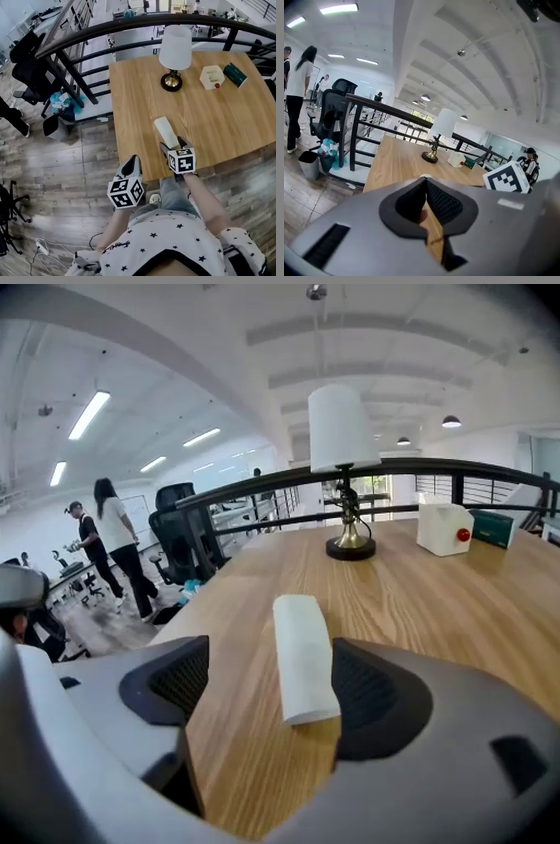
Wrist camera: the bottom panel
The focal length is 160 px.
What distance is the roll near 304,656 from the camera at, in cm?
15.4 cm.
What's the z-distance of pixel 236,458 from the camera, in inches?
179.1 in.
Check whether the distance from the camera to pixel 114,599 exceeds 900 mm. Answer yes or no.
Yes.
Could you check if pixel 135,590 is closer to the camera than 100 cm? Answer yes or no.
No.
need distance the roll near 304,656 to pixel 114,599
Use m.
3.261 m.
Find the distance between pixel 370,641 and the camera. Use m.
0.185 m.
